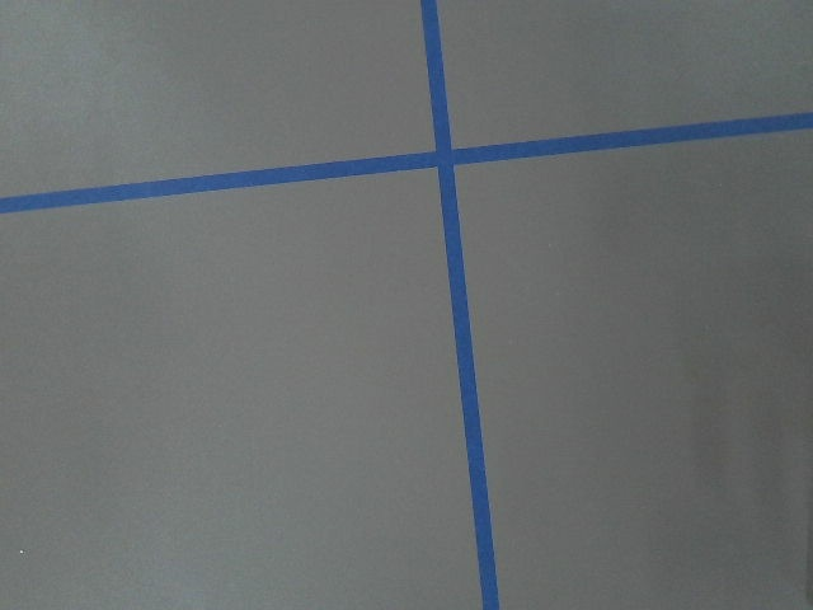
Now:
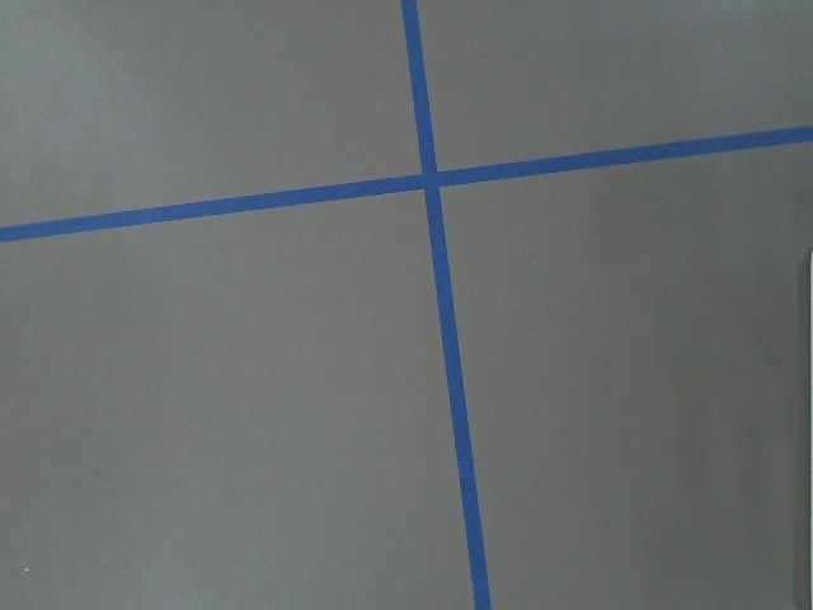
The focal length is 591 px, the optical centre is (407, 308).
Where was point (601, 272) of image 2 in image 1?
[618, 257]
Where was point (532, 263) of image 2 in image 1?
[548, 246]
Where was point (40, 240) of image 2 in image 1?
[37, 213]
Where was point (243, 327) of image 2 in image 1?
[247, 306]
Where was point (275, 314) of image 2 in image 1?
[281, 294]
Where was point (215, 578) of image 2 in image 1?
[215, 565]
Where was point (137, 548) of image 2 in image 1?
[135, 532]
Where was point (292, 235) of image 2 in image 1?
[300, 212]
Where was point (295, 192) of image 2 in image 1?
[303, 168]
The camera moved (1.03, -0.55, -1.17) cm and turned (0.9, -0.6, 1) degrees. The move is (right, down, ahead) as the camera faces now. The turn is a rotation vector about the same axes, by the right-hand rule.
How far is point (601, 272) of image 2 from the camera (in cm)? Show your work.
Match in image 1: (618, 257)
Lens distortion: small
With the camera's turn undone = (618, 257) rotated by (-0.9, 0.6, -1) degrees = (624, 262)
Parallax in x = 624 - 601 = 23 px
Pixels from centre = 624 - 407 = 217 px
Depth = (focal length * move right - pixels from centre * move ahead) / parallax = (591 * 1.03 - 217 * (-1.17)) / 23 = (608.73 - (-253.89)) / 23 = 862.62 / 23 = 37.5 cm
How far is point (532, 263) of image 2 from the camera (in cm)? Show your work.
Match in image 1: (548, 246)
Lens distortion: small
With the camera's turn undone = (548, 246) rotated by (-0.9, 0.6, -1) degrees = (553, 253)
Parallax in x = 553 - 532 = 21 px
Pixels from centre = 553 - 407 = 146 px
Depth = (focal length * move right - pixels from centre * move ahead) / parallax = (591 * 1.03 - 146 * (-1.17)) / 21 = (608.73 - (-170.82)) / 21 = 779.55 / 21 = 37.1 cm
